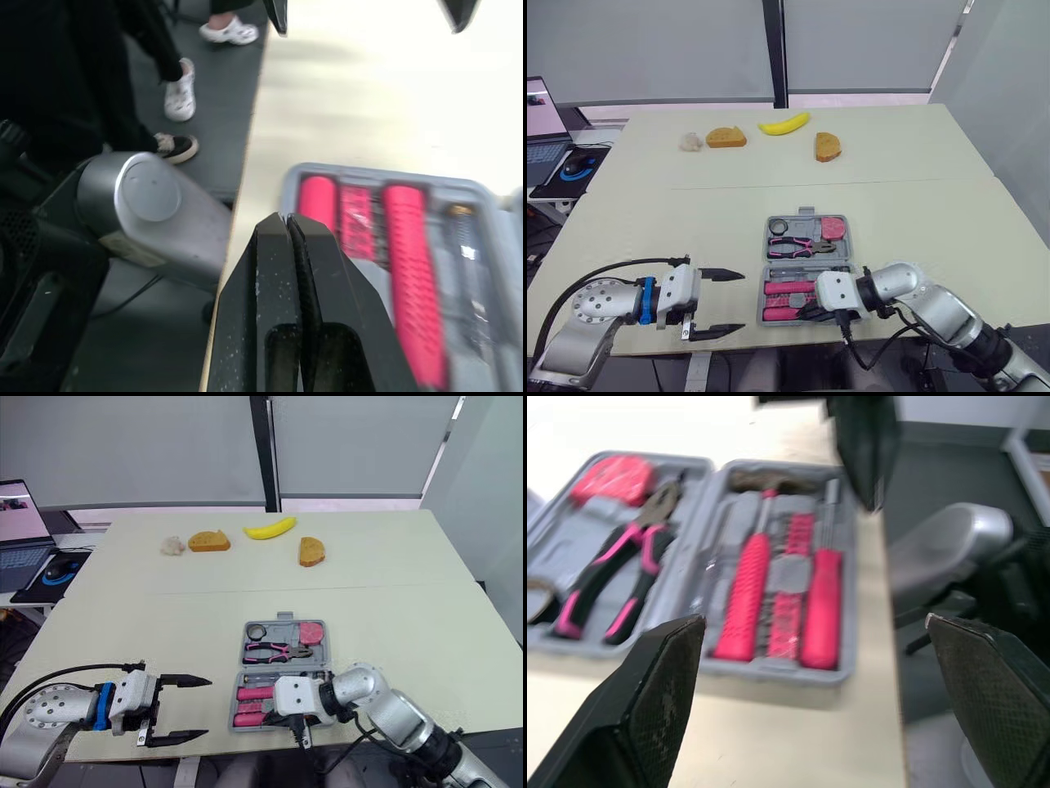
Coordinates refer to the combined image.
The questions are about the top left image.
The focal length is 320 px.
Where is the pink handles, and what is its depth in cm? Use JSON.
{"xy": [409, 262], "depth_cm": 15.7}
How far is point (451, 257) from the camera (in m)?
0.17
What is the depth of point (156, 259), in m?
0.28
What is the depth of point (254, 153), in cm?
22.4
